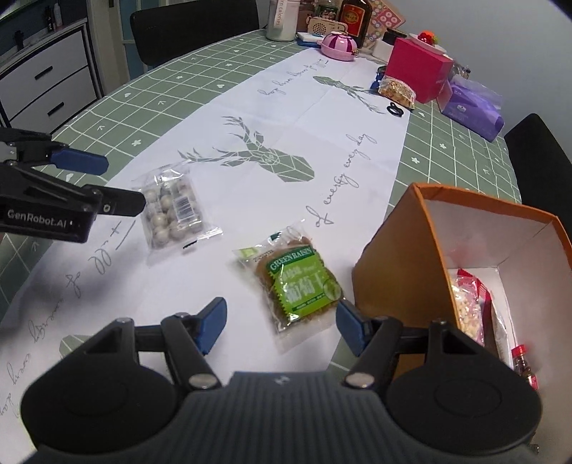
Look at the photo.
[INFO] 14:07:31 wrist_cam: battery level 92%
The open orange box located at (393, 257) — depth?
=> 162 mm
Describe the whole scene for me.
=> A table with a green grid pattern has a white runner printed with leaves and writing, and two small clear packets lie on it, one with a green label and one with a white label. An open cardboard box with a few items inside stands on the right, and a black robot gripper reaches in from the left. More colourful packages and containers sit at the far end of the table, with black chairs around it.
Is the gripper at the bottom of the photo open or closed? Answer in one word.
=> Open
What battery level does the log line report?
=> The log line reports a battery level of 92%.
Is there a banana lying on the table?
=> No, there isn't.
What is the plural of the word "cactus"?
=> Cacti or cactuses.
